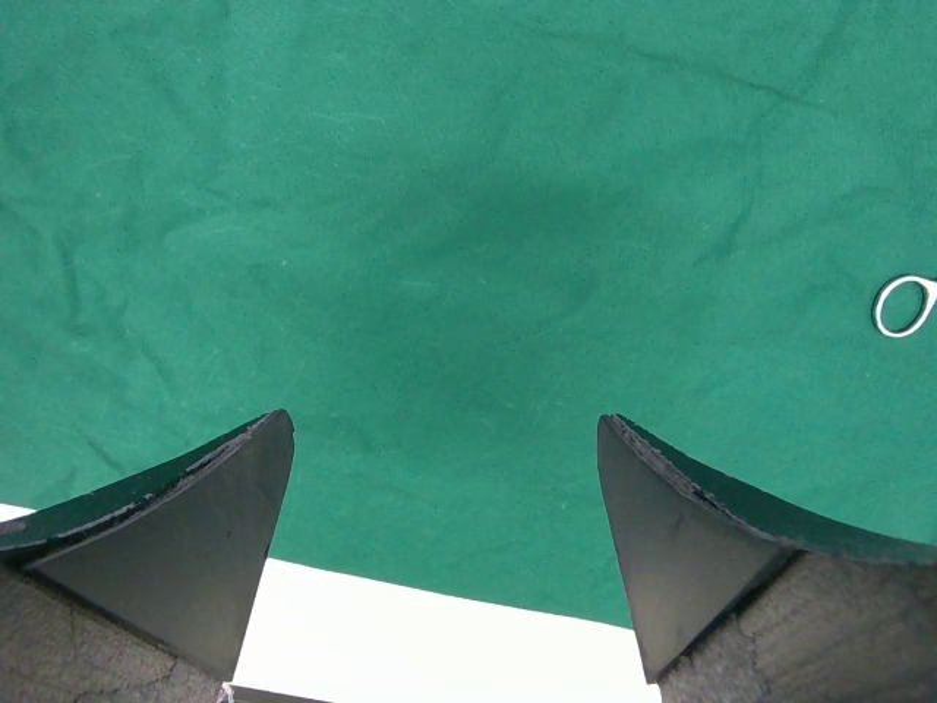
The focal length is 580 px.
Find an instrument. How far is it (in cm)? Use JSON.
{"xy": [928, 286], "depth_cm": 27.8}
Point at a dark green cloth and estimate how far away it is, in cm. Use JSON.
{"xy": [447, 230], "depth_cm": 26.6}
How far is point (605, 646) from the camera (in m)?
0.347
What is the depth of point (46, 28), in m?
0.236
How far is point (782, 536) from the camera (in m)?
0.072
